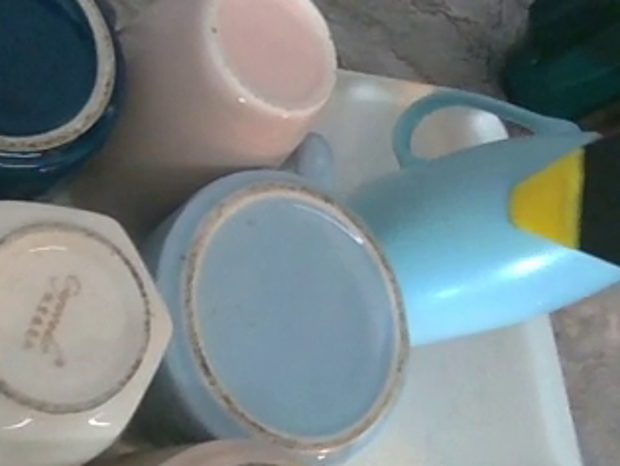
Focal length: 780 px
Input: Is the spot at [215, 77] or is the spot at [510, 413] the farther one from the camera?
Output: the spot at [510, 413]
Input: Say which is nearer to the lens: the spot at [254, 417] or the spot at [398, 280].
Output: the spot at [254, 417]
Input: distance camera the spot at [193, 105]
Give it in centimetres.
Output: 25.1 centimetres
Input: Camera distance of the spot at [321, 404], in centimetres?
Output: 24.9 centimetres
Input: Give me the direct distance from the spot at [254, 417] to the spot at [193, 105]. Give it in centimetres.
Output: 10.2 centimetres
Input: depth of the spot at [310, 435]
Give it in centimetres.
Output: 24.2 centimetres
